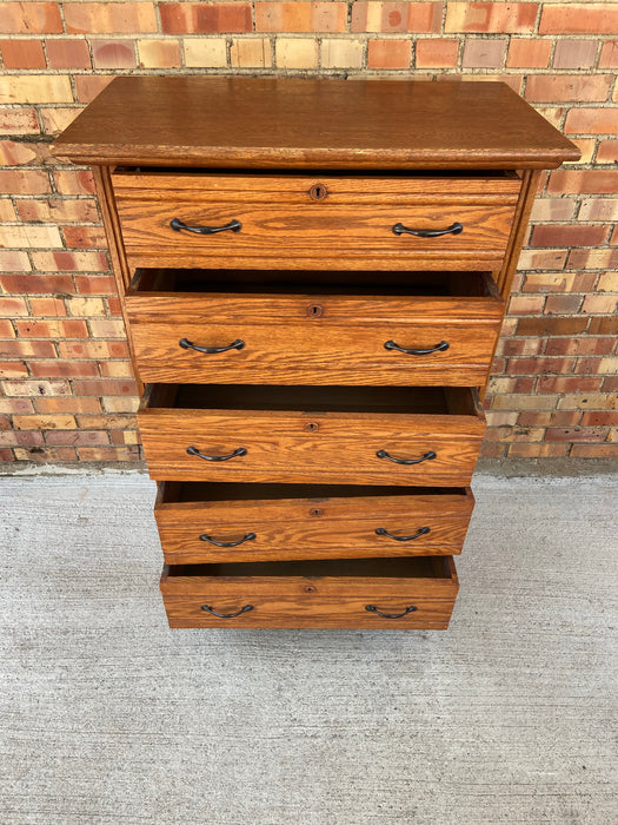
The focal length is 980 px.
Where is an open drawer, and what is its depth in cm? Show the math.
Location: (313, 325)
Opposite edges: (133, 325), (497, 329)
Span in pixels = √((497 − 133)² + (329 − 325)²) = 364 px
Physical span ≈ 71.7 cm
Distance from the camera = focal length × physical span ÷ span in pixels = 980 × 71.7 ÷ 364 = 193.0 cm
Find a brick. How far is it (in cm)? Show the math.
Location: (569, 87)
Opposite edges: (526, 88), (610, 86)
Span in pixels = √((610 − 526)² + (88 − 86)²) = 84 px
Physical span ≈ 19.2 cm
Distance from the camera = focal length × physical span ÷ span in pixels = 980 × 19.2 ÷ 84 = 224.0 cm
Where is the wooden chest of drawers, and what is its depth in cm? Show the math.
Location: (313, 327)
Opposite edges: (313, 81), (313, 624)
Span in pixels = 624 − 81 = 543 px
Physical span ≈ 108.5 cm
Distance from the camera = focal length × physical span ÷ span in pixels = 980 × 108.5 ÷ 543 = 195.8 cm
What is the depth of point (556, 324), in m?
2.63
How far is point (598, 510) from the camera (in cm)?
280.7
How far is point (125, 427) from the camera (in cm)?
282.8
